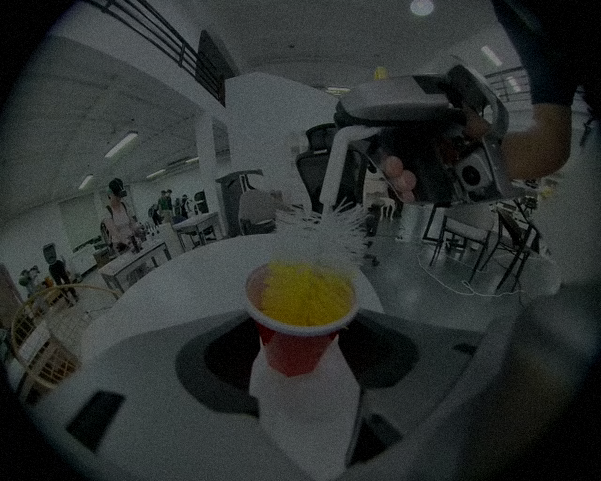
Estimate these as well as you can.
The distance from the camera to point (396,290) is 100 centimetres.
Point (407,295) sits 94 centimetres from the camera.
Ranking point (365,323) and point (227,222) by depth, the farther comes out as point (227,222).
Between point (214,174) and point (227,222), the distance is 99 centimetres.
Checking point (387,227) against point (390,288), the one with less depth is point (390,288).
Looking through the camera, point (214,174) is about 216 centimetres away.
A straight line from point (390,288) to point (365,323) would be 126 centimetres long.
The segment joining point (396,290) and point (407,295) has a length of 9 centimetres.
